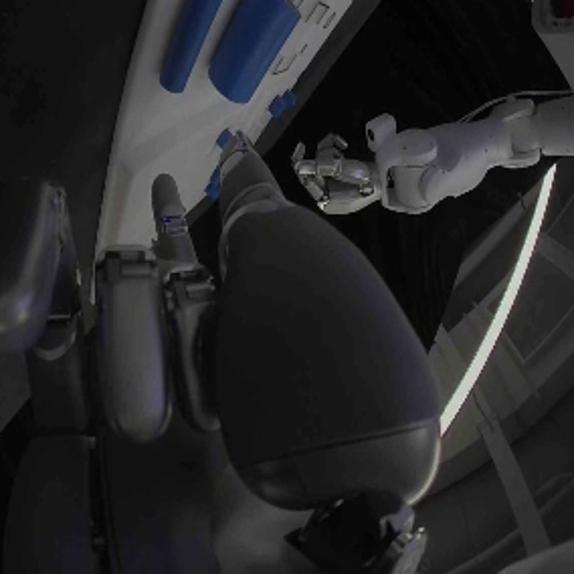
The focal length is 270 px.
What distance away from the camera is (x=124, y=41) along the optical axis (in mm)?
74

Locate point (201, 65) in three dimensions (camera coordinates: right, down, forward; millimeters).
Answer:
(-47, -102, 129)

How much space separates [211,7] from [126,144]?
0.250ft

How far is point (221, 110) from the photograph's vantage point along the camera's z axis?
196 mm

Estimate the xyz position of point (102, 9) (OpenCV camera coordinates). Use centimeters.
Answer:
(-5.8, -7.1, 5.4)

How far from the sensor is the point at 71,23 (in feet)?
0.157

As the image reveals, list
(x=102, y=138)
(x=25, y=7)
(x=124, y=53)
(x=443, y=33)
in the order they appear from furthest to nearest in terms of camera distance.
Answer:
(x=443, y=33), (x=102, y=138), (x=124, y=53), (x=25, y=7)

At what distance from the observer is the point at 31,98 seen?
0.171 ft

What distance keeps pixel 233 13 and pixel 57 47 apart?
100 millimetres

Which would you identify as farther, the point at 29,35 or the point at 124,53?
the point at 124,53

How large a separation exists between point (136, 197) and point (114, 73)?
7.5 cm

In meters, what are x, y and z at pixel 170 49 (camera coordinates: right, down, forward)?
(-0.047, -0.081, 0.090)

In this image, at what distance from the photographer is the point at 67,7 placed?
42mm

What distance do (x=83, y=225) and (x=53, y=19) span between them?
0.125m

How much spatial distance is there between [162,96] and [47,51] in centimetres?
7.6

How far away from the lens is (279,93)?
344 mm

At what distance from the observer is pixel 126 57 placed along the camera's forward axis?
82 mm

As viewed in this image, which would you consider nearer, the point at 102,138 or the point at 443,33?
the point at 102,138

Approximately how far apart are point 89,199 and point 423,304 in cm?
163.4

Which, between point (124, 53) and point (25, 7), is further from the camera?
point (124, 53)

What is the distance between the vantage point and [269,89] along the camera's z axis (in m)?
0.290

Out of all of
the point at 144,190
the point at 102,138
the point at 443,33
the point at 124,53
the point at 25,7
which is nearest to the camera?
the point at 25,7

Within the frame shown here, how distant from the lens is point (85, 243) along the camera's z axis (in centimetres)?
16.3
